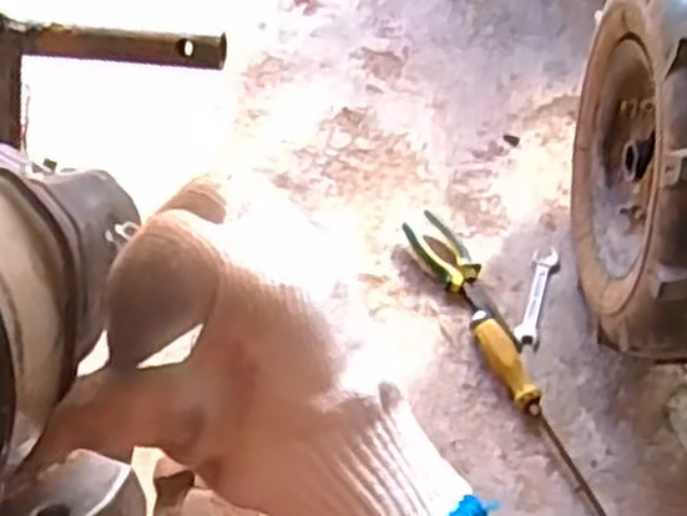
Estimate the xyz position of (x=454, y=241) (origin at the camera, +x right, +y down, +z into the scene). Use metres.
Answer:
(0.144, -0.022, 1.233)

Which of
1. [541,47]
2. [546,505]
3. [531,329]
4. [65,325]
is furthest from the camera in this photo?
[541,47]

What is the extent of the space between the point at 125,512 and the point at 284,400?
10.6 cm

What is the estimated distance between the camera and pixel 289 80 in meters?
1.416

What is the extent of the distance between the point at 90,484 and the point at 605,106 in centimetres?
91.4

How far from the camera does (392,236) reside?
49.90 inches

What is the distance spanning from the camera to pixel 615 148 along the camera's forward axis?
3.770ft

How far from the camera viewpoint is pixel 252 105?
1385mm

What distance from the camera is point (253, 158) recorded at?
1340 mm

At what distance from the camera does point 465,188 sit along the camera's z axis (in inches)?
52.23

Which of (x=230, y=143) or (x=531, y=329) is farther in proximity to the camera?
(x=230, y=143)

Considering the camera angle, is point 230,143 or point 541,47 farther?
point 541,47

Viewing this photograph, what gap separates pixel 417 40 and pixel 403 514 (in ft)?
4.091

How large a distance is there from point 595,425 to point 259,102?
65.2cm

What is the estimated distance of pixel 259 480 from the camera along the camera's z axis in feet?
1.080

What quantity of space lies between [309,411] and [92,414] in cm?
7.6

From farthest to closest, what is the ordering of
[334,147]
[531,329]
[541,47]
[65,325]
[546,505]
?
1. [541,47]
2. [334,147]
3. [531,329]
4. [546,505]
5. [65,325]

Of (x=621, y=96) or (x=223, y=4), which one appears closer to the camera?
(x=621, y=96)

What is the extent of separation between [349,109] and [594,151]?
378 millimetres

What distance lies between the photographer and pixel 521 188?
1.327m

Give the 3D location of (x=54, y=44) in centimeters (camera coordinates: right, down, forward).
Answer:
(-16.9, -12.5, 55.5)

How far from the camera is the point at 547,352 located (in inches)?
47.10

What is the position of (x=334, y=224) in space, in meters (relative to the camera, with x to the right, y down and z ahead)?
(-0.012, -0.044, 1.272)
